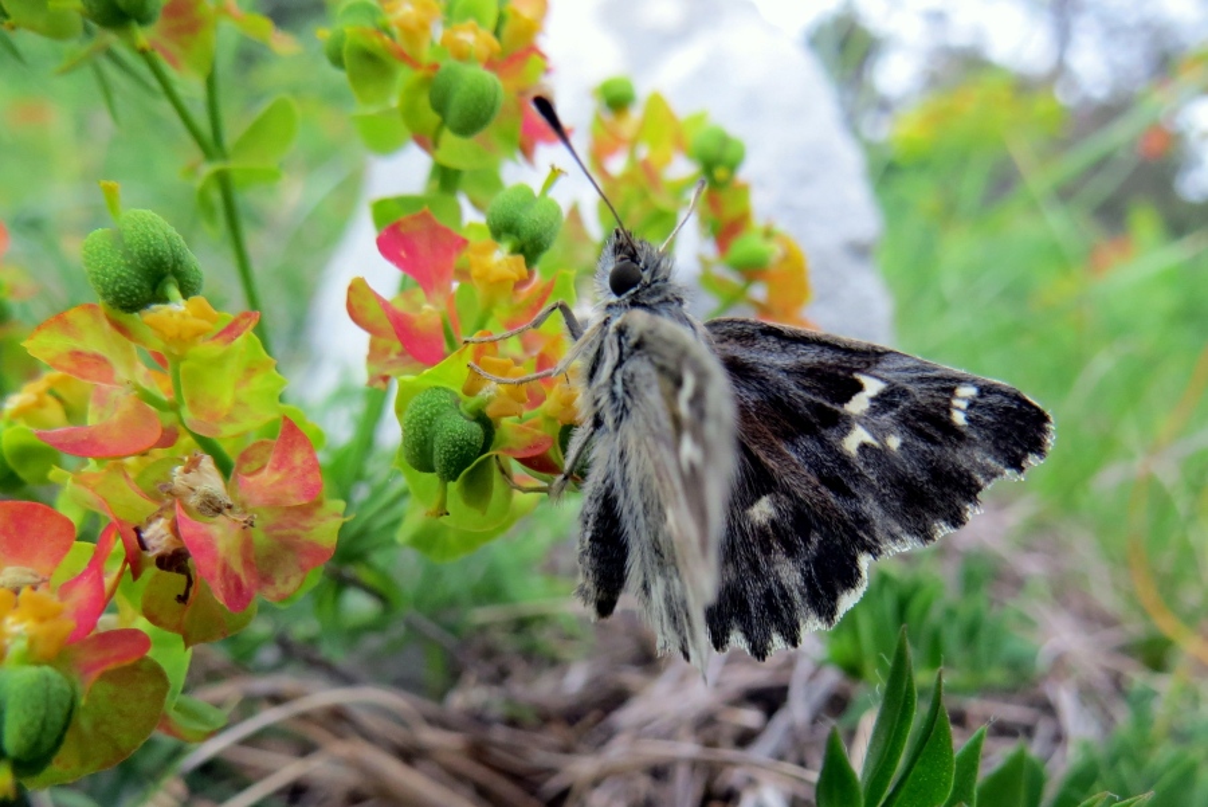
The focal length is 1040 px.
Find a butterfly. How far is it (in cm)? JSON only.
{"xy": [759, 455], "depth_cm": 4.0}
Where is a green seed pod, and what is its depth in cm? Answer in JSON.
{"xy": [138, 262], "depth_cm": 2.9}
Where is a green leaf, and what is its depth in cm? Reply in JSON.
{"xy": [109, 723], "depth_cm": 2.7}
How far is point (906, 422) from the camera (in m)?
0.039
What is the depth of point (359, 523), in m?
0.037
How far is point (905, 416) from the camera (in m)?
0.039
